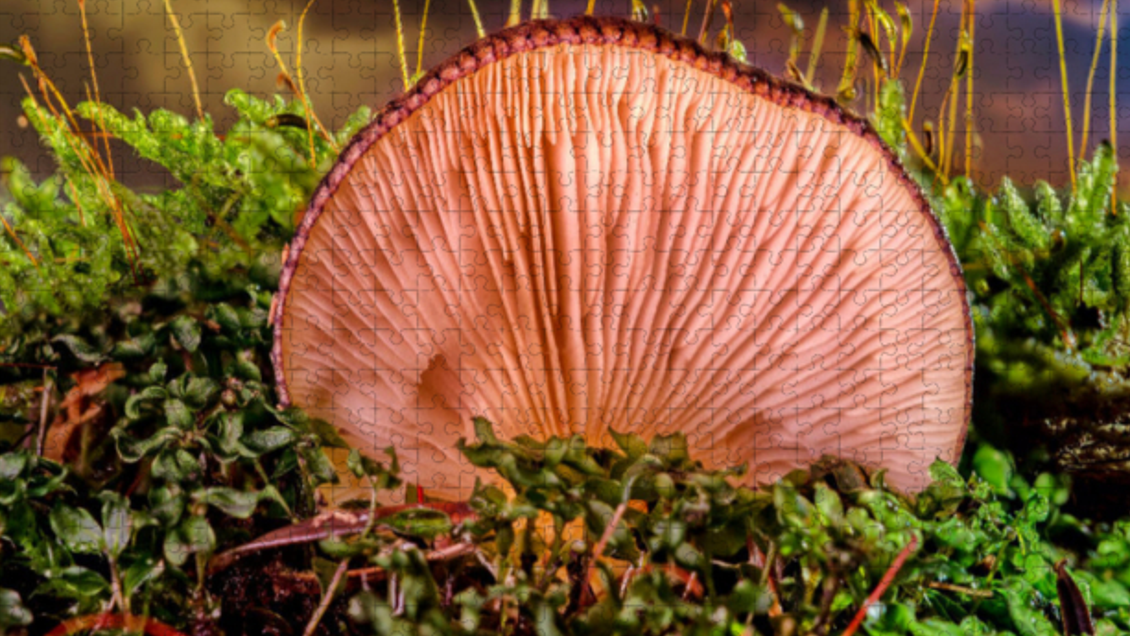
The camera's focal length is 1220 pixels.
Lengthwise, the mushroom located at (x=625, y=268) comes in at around 4.7 cm.
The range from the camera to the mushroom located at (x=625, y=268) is 8.2 cm.
